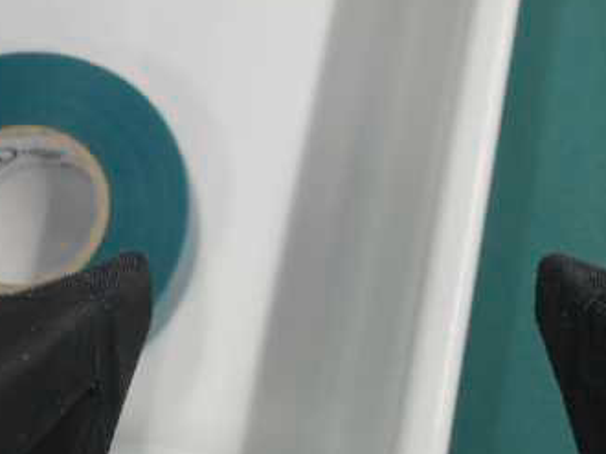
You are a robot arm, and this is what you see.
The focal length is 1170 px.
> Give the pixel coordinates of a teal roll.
(41, 195)
